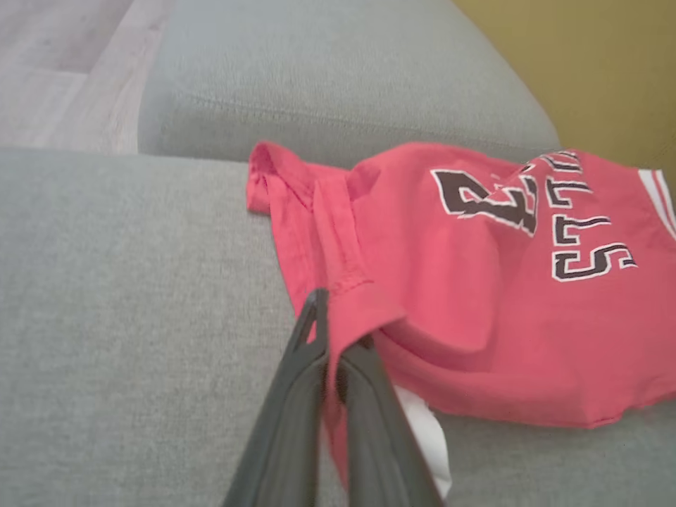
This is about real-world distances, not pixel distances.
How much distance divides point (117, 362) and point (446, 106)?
1.416ft

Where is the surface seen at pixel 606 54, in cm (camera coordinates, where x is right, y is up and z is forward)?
(37.7, 28.0, 48.4)

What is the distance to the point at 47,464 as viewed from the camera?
0.110 metres

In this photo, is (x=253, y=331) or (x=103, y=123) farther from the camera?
(x=103, y=123)

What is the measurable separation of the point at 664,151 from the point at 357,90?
39.9cm

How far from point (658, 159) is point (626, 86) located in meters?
0.106

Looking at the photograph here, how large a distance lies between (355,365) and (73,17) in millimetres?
1466

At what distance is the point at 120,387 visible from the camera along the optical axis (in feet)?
0.429

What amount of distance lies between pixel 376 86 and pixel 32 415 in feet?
1.371

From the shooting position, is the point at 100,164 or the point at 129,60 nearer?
the point at 100,164

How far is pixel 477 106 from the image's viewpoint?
0.447 metres

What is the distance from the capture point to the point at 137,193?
0.660 feet

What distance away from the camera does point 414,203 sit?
0.195 meters

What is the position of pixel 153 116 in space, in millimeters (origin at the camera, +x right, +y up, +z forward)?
(-201, 149, 371)

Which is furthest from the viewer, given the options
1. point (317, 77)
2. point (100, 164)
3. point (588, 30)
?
point (588, 30)

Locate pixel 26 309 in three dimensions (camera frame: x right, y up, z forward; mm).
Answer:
(-136, -24, 142)

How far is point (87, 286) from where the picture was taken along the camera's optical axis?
155 millimetres

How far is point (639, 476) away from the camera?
0.154m

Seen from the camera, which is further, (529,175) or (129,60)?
(129,60)

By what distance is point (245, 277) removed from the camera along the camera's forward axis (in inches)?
6.97

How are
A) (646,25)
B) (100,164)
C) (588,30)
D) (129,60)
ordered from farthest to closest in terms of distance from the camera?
(129,60), (588,30), (646,25), (100,164)

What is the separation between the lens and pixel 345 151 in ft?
1.303

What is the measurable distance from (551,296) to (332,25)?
0.424 metres
